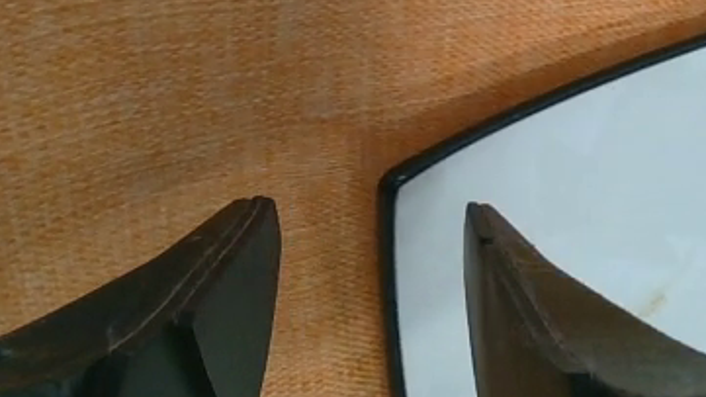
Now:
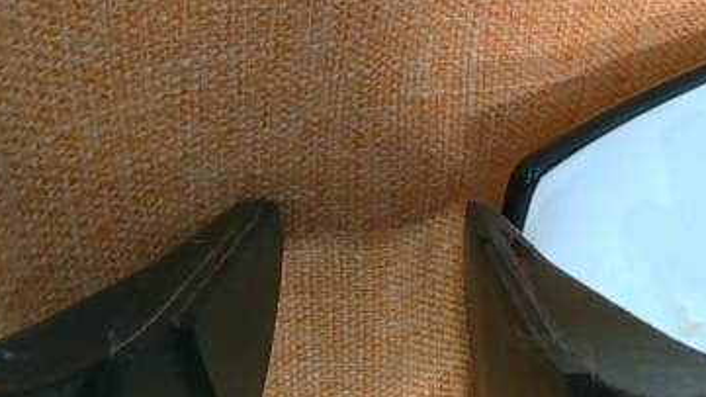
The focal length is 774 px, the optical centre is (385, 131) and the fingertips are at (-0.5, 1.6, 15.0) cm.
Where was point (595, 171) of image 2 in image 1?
[493, 164]
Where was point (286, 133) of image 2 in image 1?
[206, 154]
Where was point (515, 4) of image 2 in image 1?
[397, 36]
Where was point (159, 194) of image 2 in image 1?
[96, 209]
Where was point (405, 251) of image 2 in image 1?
[315, 247]
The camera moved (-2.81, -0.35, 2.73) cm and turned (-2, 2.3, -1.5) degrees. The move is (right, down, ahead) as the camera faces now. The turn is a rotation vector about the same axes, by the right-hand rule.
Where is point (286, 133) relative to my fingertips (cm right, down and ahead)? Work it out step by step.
In image 1: (206, 154)
Lens distortion: small
Corrected for the turn = (206, 154) rotated by (2, -2.3, 1.5) degrees = (173, 122)
Parallax in x = 173 - 286 = -113 px
Pixels from centre = 173 - 385 = -212 px
Depth = (focal length * move right - pixels from centre * move ahead) / parallax = (774 * (-2.81) - (-212) * 2.73) / (-113) = (-2174.94 - (-578.76)) / (-113) = -1596.18 / (-113) = 14.1 cm
Right of the camera = (x - centre x) * depth / focal length = (286 - 385) * 14.1 / 774 = -1.8 cm
Down from the camera = (y - centre y) * depth / focal length = (133 - 131) * 14.1 / 774 = 0.0 cm
From the fingertips = (right, down, depth) - fingertips = (-1.8, 0.0, 14.1) - (-0.5, 1.6, 15.0) = (-1.3, -1.6, -0.9) cm
Between the fingers? maybe
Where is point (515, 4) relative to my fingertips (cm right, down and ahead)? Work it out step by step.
In image 1: (397, 36)
Lens distortion: small
Corrected for the turn = (397, 36) rotated by (2, -2.3, 1.5) degrees = (369, 8)
Parallax in x = 369 - 515 = -146 px
Pixels from centre = 369 - 385 = -16 px
Depth = (focal length * move right - pixels from centre * move ahead) / parallax = (774 * (-2.81) - (-16) * 2.73) / (-146) = (-2174.94 - (-43.68)) / (-146) = -2131.26 / (-146) = 14.6 cm
Right of the camera = (x - centre x) * depth / focal length = (515 - 385) * 14.6 / 774 = 2.5 cm
Down from the camera = (y - centre y) * depth / focal length = (4 - 131) * 14.6 / 774 = -2.4 cm
From the fingertips = (right, down, depth) - fingertips = (2.5, -2.4, 14.6) - (-0.5, 1.6, 15.0) = (3.0, -4.0, -0.4) cm
Between the fingers? no
